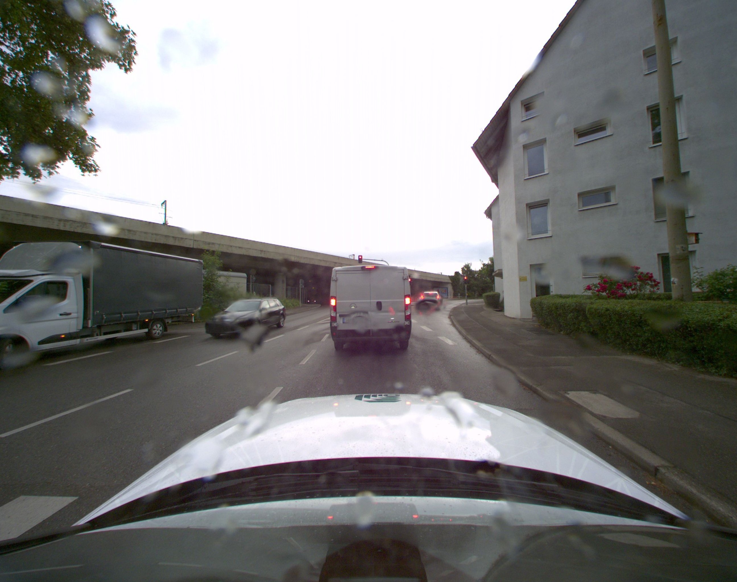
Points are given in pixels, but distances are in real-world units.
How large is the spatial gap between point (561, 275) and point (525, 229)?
248cm

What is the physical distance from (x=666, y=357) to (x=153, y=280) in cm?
1457

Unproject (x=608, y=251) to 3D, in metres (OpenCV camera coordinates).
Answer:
(9.04, -1.42, 10.62)

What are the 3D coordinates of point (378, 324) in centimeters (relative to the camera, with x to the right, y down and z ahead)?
(12, 86, 688)

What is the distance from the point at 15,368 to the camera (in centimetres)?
648

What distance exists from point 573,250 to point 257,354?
1235 cm

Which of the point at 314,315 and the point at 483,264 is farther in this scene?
the point at 483,264

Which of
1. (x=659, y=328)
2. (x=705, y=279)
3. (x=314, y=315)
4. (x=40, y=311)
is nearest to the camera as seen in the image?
(x=659, y=328)

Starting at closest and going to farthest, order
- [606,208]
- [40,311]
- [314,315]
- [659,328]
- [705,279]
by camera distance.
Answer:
[659,328]
[705,279]
[40,311]
[606,208]
[314,315]

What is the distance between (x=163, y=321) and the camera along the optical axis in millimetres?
11172

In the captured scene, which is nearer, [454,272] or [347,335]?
[347,335]

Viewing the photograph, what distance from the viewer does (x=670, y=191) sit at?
17.9 feet

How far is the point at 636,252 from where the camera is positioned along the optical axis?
1017 centimetres

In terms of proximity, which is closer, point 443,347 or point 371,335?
point 371,335

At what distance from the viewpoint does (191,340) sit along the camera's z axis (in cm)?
999

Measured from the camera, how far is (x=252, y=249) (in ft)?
102

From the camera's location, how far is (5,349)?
20.5 ft

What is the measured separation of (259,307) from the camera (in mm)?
14154

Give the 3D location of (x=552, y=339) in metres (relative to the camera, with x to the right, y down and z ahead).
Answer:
(4.84, 1.34, 7.45)

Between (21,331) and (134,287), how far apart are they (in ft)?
9.99

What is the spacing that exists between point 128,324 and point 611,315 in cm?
1436

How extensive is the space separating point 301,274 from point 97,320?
34141mm

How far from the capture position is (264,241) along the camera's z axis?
32.2 meters
